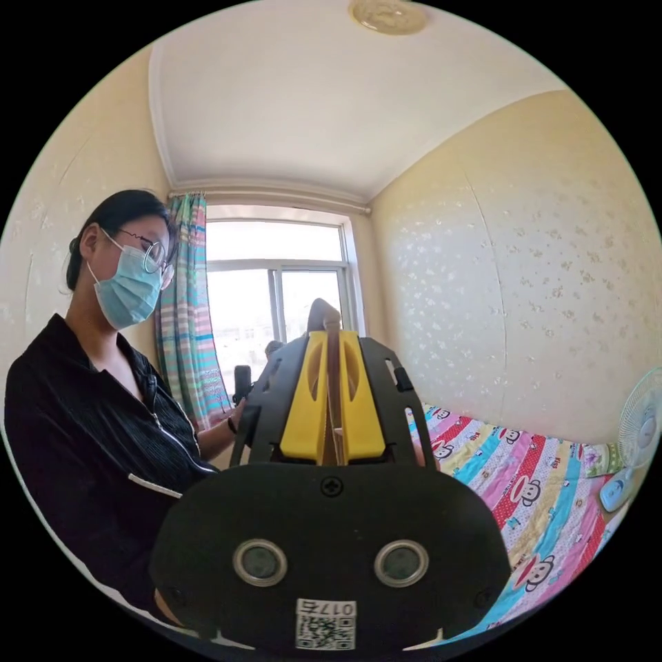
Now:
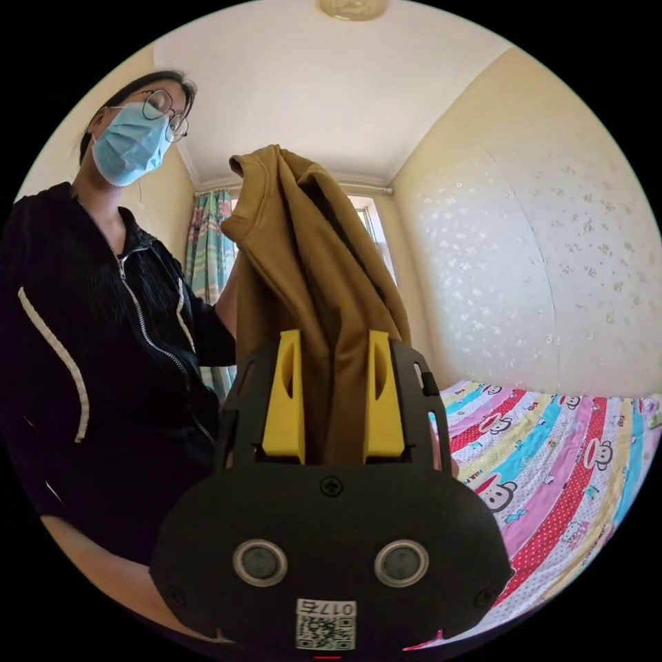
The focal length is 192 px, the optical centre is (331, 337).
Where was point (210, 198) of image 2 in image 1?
[184, 203]
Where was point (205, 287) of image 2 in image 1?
[173, 306]
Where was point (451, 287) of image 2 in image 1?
[413, 317]
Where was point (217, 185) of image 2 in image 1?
[193, 187]
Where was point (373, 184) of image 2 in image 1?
[352, 202]
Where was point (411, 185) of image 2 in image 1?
[390, 209]
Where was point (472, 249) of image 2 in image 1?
[438, 287]
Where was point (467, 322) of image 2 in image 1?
[424, 351]
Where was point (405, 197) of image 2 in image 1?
[383, 221]
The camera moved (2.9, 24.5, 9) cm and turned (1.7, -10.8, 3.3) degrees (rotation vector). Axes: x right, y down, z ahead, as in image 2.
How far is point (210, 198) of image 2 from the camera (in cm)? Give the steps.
In image 1: (184, 203)
Lens distortion: too large to triangulate
Estimated depth ≈ 135.8 cm
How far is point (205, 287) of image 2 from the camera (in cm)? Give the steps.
In image 1: (173, 306)
Lens distortion: too large to triangulate
Estimated depth ≈ 131.1 cm
